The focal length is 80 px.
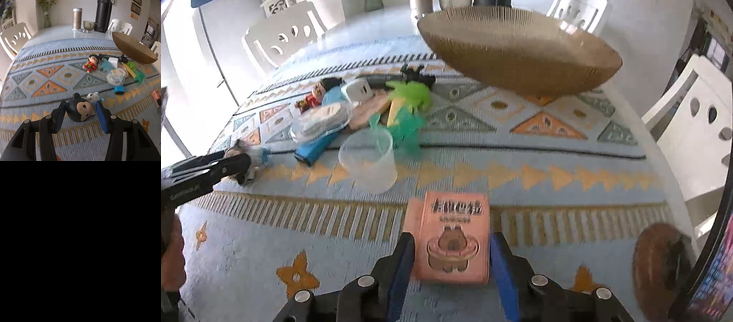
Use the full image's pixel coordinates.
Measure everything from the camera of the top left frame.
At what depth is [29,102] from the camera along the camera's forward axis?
13.4 cm

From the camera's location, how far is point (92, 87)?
17.1 centimetres

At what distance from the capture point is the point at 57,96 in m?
0.15

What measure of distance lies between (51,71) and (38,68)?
1.83 inches

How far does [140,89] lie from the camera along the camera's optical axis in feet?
0.57

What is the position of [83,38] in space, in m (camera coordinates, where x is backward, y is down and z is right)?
(-0.362, -0.226, 0.017)

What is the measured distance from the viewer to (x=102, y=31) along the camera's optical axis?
0.52 meters

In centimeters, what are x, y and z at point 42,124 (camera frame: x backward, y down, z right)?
(-6.0, 4.4, -3.8)

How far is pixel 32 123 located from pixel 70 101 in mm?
64

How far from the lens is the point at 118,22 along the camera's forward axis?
62.1 centimetres

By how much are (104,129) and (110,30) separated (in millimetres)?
1067

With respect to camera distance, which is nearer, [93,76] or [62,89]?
[62,89]

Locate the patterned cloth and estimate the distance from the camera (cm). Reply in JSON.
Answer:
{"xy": [51, 76], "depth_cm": 18.3}

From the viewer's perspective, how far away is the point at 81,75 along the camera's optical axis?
19.3cm

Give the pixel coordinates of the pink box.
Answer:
(155,96)

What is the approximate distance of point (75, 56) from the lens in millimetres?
247

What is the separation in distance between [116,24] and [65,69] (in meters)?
0.94

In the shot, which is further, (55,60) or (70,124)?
(55,60)

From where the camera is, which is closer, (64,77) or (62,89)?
(62,89)
